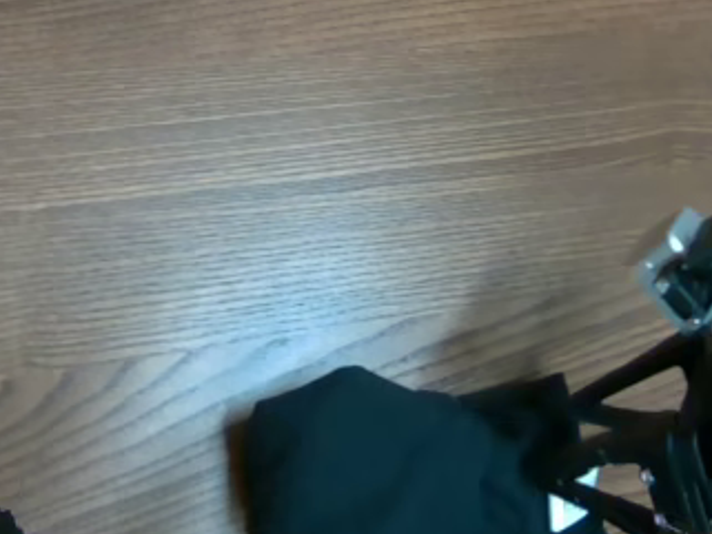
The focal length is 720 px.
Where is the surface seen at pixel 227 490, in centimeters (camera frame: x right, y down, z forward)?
(-7.0, 12.1, 38.4)

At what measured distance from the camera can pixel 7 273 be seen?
37.9 centimetres

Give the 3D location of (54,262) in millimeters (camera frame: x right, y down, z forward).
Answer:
(-163, -2, 386)

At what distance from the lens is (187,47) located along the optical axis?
0.435m

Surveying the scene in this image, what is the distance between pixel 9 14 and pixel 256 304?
0.217 m

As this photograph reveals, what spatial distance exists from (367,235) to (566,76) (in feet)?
0.626

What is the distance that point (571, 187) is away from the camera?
0.486m

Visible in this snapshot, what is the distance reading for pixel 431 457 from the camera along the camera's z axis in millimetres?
392

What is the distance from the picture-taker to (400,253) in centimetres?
44.2

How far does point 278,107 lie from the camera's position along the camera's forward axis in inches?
17.40

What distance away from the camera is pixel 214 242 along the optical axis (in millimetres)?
413

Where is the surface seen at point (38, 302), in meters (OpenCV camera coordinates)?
(-0.169, 0.019, 0.380)

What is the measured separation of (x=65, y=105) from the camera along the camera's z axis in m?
0.407

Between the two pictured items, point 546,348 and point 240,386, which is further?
point 546,348

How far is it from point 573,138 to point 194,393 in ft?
0.988

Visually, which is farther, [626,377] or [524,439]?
[524,439]

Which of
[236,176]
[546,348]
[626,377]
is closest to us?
[626,377]

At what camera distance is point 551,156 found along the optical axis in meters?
0.487

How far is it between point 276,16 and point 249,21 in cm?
1.8

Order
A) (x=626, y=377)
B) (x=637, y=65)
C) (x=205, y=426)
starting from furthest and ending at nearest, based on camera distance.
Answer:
(x=637, y=65) → (x=205, y=426) → (x=626, y=377)

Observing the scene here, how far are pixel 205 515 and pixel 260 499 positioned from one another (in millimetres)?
33

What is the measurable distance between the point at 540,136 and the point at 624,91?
80 millimetres

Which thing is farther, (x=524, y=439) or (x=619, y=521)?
(x=524, y=439)
